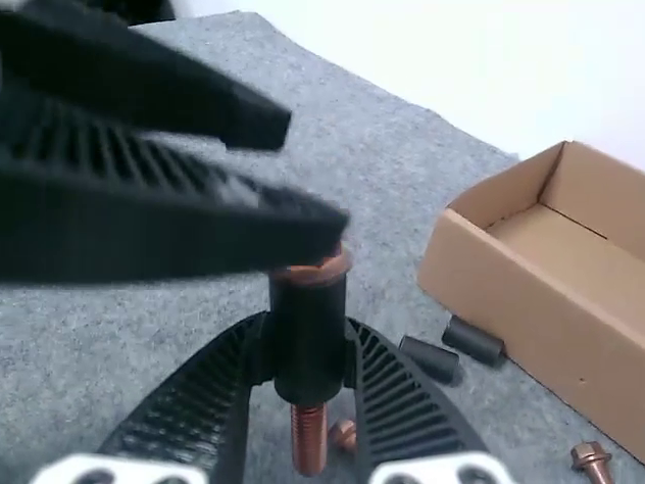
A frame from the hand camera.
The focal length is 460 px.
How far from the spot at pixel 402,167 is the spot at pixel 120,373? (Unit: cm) 30.3 centimetres
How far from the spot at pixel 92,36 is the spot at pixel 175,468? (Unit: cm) 8.3 centimetres
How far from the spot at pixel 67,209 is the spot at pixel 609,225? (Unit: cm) 43.2 centimetres
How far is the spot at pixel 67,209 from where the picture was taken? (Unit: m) 0.061 metres
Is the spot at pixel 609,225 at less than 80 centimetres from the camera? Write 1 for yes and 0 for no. 1
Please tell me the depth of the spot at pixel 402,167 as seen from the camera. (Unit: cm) 44.4 centimetres
